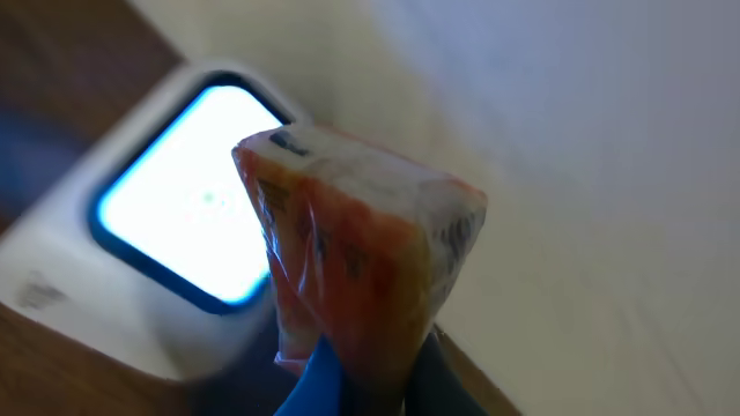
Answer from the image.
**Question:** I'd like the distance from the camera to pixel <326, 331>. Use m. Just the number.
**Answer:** 0.078

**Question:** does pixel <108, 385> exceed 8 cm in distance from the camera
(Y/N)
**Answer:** Y

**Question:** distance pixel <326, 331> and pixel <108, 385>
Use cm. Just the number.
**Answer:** 14.6

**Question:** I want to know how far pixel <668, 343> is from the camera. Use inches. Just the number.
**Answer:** 8.6

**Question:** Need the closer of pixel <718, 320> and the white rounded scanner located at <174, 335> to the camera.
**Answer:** white rounded scanner located at <174, 335>

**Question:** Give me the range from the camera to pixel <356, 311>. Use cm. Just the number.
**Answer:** 6.9

